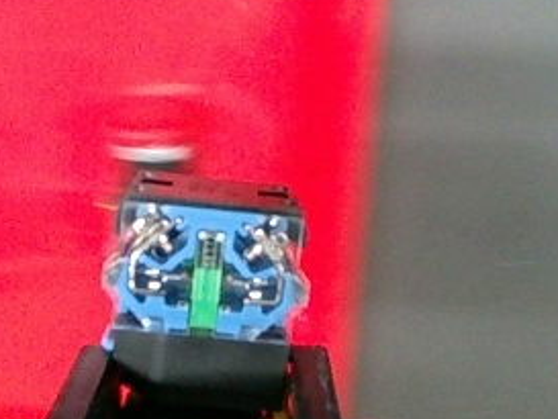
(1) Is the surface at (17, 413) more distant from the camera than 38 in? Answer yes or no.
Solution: no
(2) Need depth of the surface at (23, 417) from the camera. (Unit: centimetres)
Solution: It's roughly 42.9 cm from the lens.
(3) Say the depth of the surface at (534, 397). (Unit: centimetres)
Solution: Roughly 41.6 cm.
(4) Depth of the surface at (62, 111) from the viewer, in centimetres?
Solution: The depth is 36.0 cm.
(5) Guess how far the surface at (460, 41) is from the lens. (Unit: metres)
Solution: It's about 0.344 m away.
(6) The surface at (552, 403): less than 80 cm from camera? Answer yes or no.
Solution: yes
